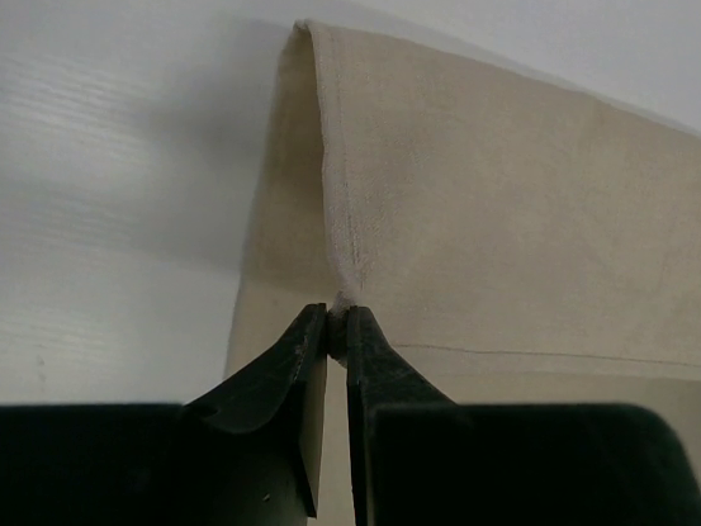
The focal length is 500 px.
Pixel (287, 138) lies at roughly 0.249 m from the camera.
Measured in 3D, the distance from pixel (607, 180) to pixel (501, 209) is 0.081 m.
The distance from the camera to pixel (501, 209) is 0.271 m.
